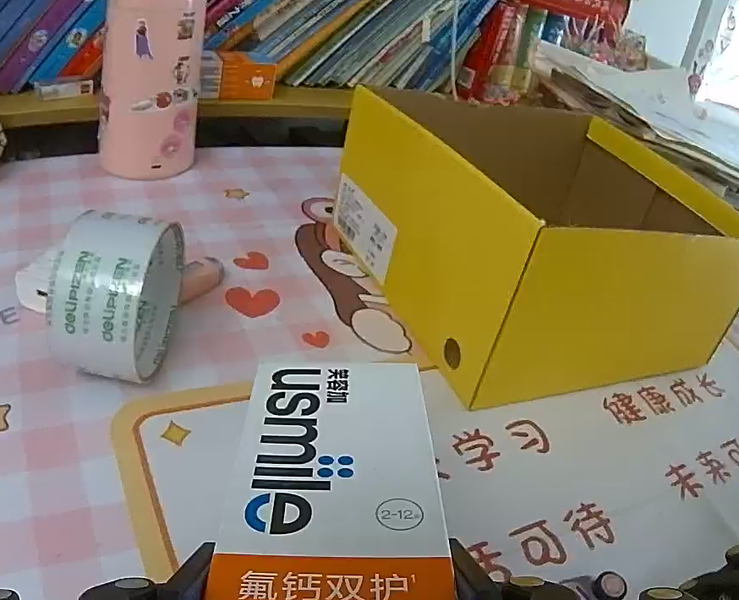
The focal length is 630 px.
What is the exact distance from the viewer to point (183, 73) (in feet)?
1.58

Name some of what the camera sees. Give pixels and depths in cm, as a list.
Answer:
- open yellow cardboard box (544, 259): 29.6 cm
- pink cylinder (150, 81): 46.8 cm
- wooden pen (201, 275): 38.4 cm

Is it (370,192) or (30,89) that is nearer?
(370,192)

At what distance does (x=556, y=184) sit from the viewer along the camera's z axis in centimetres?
56.6

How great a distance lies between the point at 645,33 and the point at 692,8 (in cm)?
10.2

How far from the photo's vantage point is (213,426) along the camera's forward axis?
300 millimetres

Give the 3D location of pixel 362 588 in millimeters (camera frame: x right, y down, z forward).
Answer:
(-1, 51, 104)

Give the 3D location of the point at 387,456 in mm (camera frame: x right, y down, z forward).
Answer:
(4, 35, 141)

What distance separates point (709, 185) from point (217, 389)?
0.61 metres

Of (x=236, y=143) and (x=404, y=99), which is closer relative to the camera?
(x=404, y=99)

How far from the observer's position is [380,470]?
13.6 cm

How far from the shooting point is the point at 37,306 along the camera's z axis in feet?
1.12

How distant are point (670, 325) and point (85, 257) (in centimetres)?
35.1

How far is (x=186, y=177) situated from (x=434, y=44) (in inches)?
14.93

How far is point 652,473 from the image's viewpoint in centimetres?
34.0

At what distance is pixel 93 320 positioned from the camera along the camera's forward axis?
264 millimetres

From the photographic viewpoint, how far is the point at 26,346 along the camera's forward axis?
0.32m

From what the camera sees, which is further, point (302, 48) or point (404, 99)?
point (302, 48)
